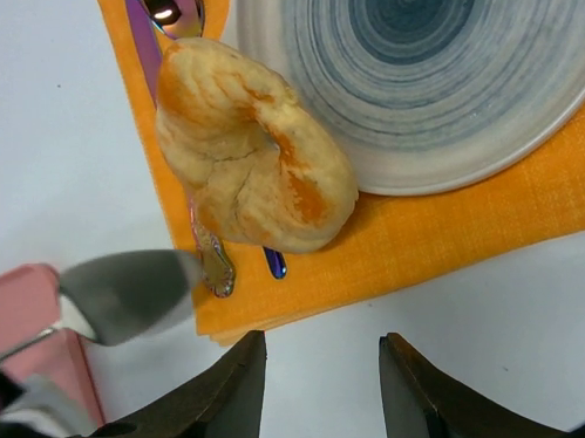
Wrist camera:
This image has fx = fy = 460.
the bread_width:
10.5 centimetres
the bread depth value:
21.5 centimetres
